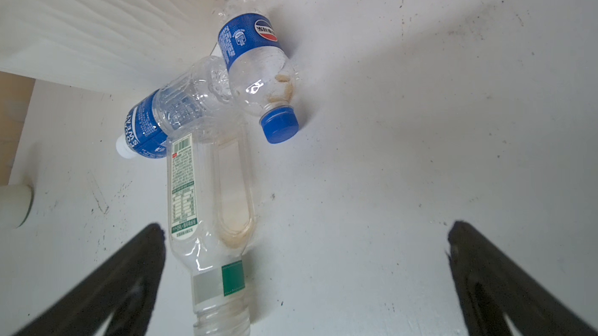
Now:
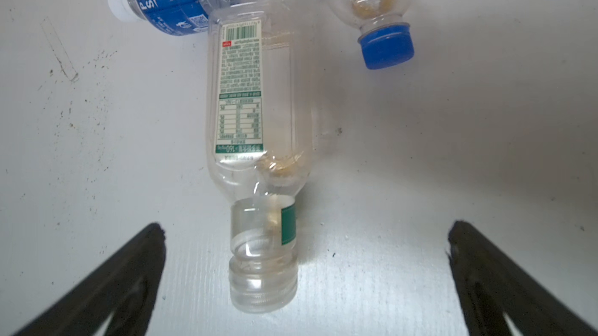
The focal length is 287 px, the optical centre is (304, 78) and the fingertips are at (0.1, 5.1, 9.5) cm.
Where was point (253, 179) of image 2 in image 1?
[197, 246]
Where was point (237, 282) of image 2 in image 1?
[199, 335]
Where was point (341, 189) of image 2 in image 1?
[280, 244]
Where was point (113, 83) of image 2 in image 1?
[130, 206]
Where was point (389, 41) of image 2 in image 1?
[274, 121]
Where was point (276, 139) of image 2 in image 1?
[205, 211]
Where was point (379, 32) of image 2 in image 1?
[268, 116]
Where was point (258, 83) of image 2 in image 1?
[192, 175]
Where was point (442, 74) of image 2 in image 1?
[330, 131]
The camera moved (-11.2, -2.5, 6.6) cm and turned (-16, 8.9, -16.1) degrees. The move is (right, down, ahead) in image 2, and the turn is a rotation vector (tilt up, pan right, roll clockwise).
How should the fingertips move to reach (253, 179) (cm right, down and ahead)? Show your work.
Same point in image 1: (197, 246)
Lens distortion: small
With the camera's turn undone = (197, 246) rotated by (16, -8.9, 16.1) degrees = (125, 121)
Disparity in x = 125 − 253 = -128 px
Pixels from centre = 125 − 304 = -179 px
Depth = (focal length × move right − pixels from centre × move ahead) / disparity = (287 × (-11.2) − (-179) × 6.6) / (-128) = (-3214.4 − (-1181.4)) / (-128) = -2033 / (-128) = 15.9 cm
Right of the camera ≈ -2.8 cm
Down from the camera ≈ 5.2 cm
From the fingertips = (right, down, depth) − fingertips = (-2.8, 5.2, 15.9) − (0.1, 5.1, 9.5) = (-2.9, 0.1, 6.4) cm
Would the fingertips close on that exact spot? no
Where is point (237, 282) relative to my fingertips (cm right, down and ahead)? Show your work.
Same point in image 1: (199, 335)
Lens distortion: small
With the camera's turn undone = (199, 335) rotated by (16, -8.9, 16.1) degrees = (116, 193)
Disparity in x = 116 − 237 = -121 px
Pixels from centre = 116 − 304 = -188 px
Depth = (focal length × move right − pixels from centre × move ahead) / disparity = (287 × (-11.2) − (-188) × 6.6) / (-121) = (-3214.4 − (-1240.8)) / (-121) = -1973.6 / (-121) = 16.3 cm
Right of the camera ≈ -3.8 cm
Down from the camera ≈ 10.9 cm
From the fingertips = (right, down, depth) − fingertips = (-3.8, 10.9, 16.3) − (0.1, 5.1, 9.5) = (-3.9, 5.8, 6.8) cm
Would the fingertips close on that exact spot? no
